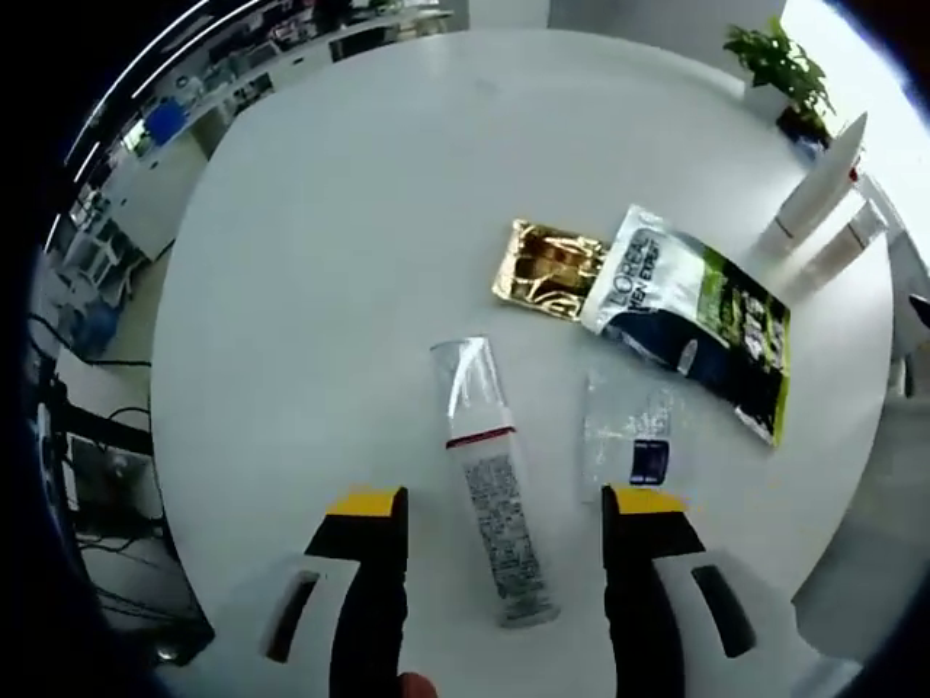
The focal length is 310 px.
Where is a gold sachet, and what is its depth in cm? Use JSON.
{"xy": [550, 268], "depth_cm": 16.6}
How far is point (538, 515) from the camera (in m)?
0.12
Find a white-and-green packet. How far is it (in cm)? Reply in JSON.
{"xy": [702, 311], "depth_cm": 15.6}
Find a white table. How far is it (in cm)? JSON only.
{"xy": [320, 263], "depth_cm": 16.9}
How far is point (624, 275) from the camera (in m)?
0.17
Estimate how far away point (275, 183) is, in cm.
20.8
